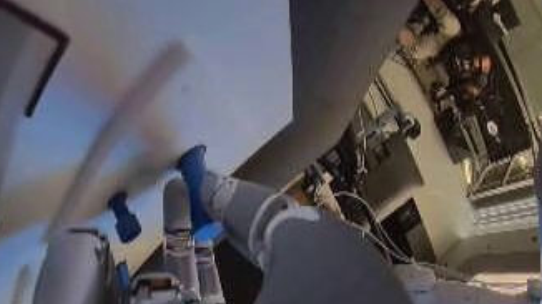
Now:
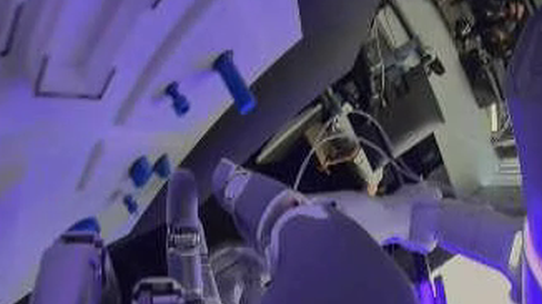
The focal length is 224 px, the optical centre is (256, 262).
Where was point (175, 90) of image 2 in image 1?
[120, 204]
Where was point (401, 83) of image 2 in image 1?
[381, 150]
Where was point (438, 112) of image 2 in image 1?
[417, 175]
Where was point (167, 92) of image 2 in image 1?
[109, 206]
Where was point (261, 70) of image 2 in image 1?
[243, 158]
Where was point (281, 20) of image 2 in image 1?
[271, 101]
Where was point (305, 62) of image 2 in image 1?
[293, 143]
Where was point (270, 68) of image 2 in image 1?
[253, 155]
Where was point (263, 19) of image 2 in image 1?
[248, 100]
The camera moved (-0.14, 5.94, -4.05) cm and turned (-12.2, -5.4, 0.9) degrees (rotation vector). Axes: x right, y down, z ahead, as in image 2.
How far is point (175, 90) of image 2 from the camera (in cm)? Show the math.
In image 1: (120, 204)
Lens distortion: too large to triangulate
Depth by eye ≈ 14.9 cm
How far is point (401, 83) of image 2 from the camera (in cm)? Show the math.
In image 1: (381, 150)
Lens distortion: too large to triangulate
Depth by eye ≈ 102.4 cm
